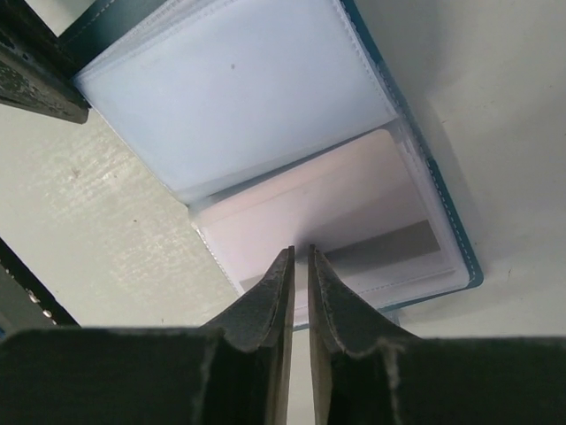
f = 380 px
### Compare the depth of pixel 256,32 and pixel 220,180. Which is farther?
Of pixel 256,32 and pixel 220,180, the more remote from the camera is pixel 220,180.

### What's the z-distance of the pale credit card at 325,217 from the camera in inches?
In this image, the depth of the pale credit card at 325,217 is roughly 5.5 inches.

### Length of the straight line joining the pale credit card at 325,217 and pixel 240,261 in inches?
The pale credit card at 325,217 and pixel 240,261 are 1.7 inches apart.

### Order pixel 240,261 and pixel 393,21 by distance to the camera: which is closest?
Out of pixel 240,261 and pixel 393,21, closest to the camera is pixel 393,21.

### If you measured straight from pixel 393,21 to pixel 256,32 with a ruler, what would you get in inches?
The distance of pixel 393,21 from pixel 256,32 is about 1.8 inches.

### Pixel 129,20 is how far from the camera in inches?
The depth of pixel 129,20 is 4.9 inches.

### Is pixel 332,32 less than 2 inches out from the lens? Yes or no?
No

